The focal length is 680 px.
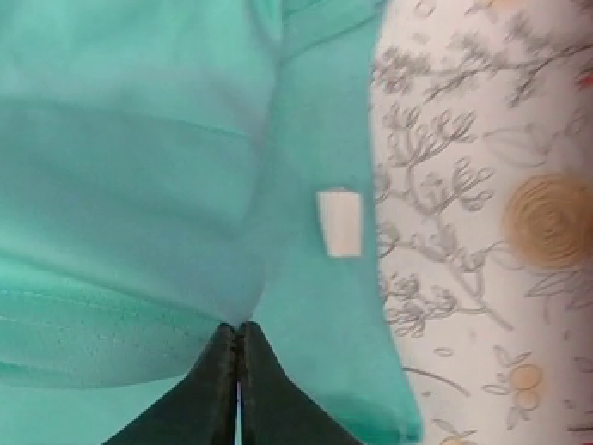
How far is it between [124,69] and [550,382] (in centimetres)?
21.3

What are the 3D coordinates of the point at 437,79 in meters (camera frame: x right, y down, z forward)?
(0.055, -0.056, 0.272)

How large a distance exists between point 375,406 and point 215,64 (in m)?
0.145

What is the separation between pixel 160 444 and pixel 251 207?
0.181 metres

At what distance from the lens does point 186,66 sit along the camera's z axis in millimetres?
255

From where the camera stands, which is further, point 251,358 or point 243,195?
point 243,195

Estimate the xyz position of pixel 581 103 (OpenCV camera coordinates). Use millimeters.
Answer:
(111, -46, 273)

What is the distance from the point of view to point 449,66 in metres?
0.272

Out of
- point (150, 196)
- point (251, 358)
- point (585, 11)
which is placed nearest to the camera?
point (251, 358)

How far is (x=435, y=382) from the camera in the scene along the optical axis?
11.26 inches

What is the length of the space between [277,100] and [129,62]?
0.058 m

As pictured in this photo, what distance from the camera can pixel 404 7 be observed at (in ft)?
0.884

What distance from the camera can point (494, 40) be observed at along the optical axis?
271 millimetres

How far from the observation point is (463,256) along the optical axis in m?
0.280

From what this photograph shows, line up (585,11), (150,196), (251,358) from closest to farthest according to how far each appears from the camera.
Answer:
(251,358) < (150,196) < (585,11)

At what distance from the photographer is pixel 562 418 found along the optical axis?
28.7 centimetres

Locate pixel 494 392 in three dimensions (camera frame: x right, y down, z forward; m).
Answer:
(0.082, 0.071, 0.286)

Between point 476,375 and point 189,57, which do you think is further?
point 476,375

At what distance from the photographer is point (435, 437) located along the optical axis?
0.947ft

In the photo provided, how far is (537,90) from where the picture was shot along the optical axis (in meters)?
0.273

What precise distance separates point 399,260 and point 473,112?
65mm

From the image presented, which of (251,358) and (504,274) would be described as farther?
(504,274)

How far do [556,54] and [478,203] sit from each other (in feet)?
0.210
